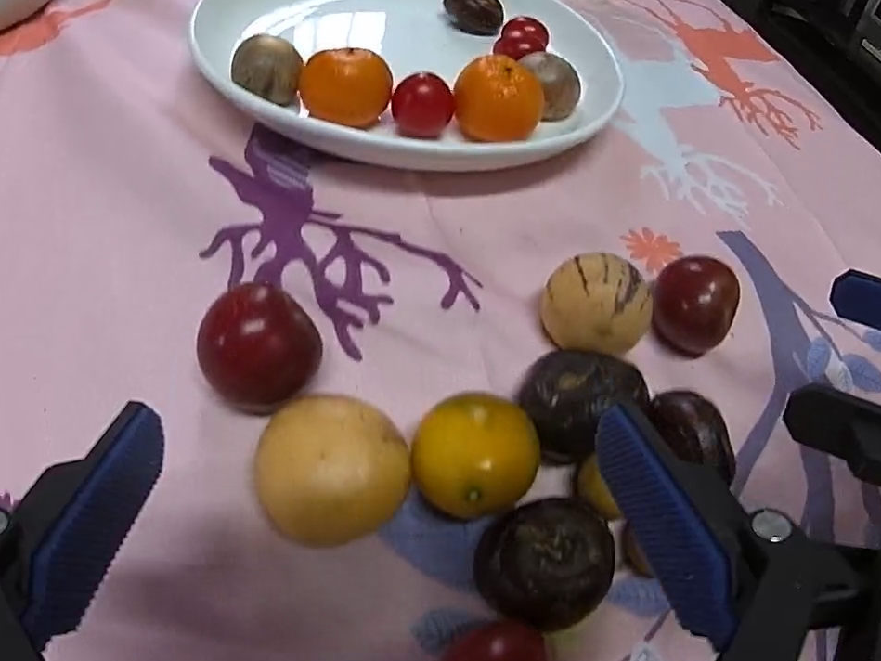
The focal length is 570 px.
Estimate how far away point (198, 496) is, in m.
0.161
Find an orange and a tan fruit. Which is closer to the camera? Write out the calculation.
Orange: pixel (343, 83), depth ~ 25.8 cm
Tan fruit: pixel (329, 460), depth ~ 14.7 cm
Depths: 14.7 < 25.8
Closer to the camera: tan fruit
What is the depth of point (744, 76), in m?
0.381
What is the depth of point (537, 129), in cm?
29.4
